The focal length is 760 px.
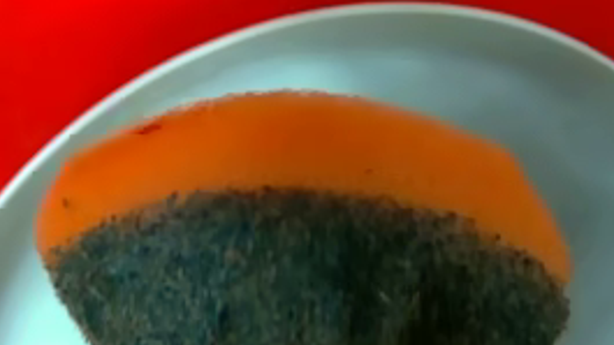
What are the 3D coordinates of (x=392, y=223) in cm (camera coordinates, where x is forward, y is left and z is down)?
(7.3, -0.8, 0.5)

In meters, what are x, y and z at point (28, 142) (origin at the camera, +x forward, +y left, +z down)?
(0.138, 0.051, -0.006)

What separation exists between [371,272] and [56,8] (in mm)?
90

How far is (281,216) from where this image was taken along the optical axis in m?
0.072

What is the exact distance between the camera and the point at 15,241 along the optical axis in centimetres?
13.9

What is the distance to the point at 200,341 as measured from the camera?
7.2 cm

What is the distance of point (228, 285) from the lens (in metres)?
0.072

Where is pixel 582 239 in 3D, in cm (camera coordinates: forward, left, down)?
(17.2, -6.3, 1.5)

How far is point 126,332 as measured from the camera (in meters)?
0.075

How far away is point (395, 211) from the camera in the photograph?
0.241 feet

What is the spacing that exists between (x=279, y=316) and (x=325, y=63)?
0.084 meters

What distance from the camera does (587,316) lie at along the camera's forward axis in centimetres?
17.7

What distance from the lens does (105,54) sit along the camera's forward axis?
0.139 meters

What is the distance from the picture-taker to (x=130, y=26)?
0.139 m

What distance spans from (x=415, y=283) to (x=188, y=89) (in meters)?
0.080
